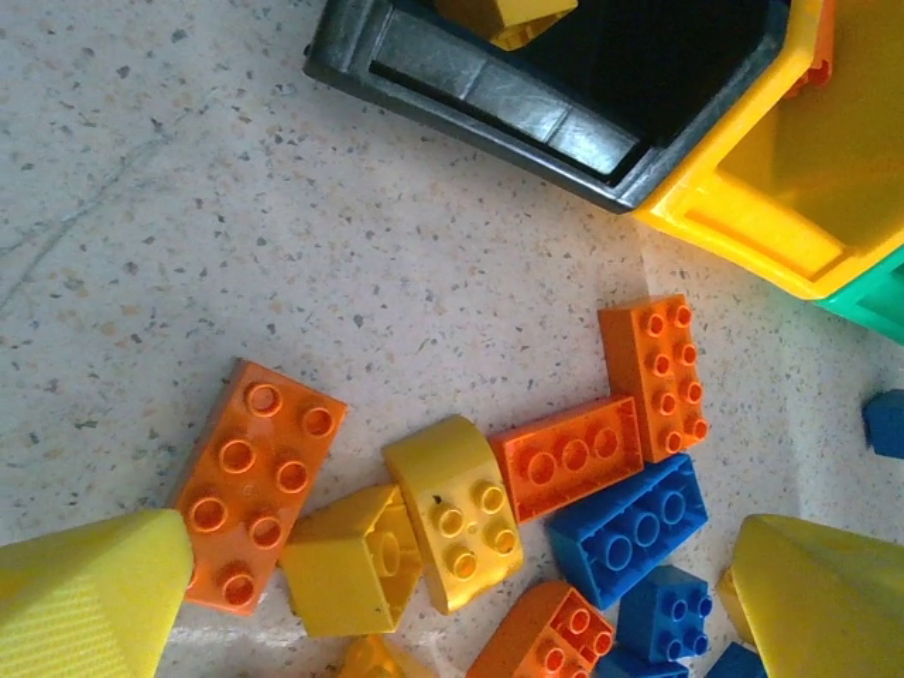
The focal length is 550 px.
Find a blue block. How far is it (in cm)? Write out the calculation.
Position in the image: (610, 537)
Edges: (611, 488), (653, 567)
Size in pixels = √((653 - 611)² + (567 - 488)²) = 89 px
True size ≈ 3.6 cm
Distance from the camera = focal length × true size / size in pixels = 550 × 3.6 / 89 = 22.2 cm
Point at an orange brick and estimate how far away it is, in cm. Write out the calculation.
Position in the image: (271, 427)
Edges: (190, 601), (293, 382)
Size in pixels = √((293 - 190)² + (601 - 382)²) = 242 px
True size ≈ 6.3 cm
Distance from the camera = focal length × true size / size in pixels = 550 × 6.3 / 242 = 14.3 cm
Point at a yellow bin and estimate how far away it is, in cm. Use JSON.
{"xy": [780, 180], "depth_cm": 27.5}
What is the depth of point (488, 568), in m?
0.18
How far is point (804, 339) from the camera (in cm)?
29.8
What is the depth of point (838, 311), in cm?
26.1
